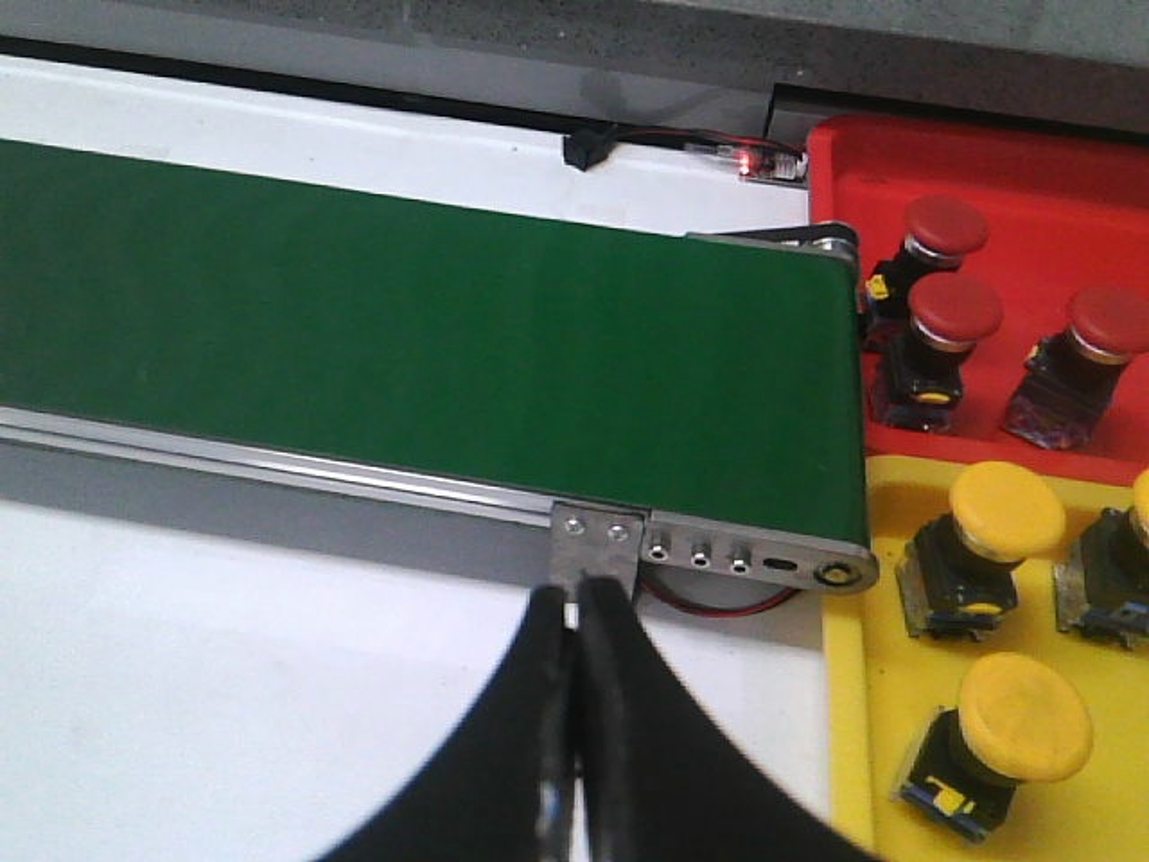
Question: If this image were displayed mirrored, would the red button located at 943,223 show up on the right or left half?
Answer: left

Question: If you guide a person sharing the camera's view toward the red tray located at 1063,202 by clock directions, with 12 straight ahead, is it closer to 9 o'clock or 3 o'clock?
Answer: 3 o'clock

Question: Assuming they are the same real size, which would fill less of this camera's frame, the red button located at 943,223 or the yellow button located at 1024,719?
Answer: the red button

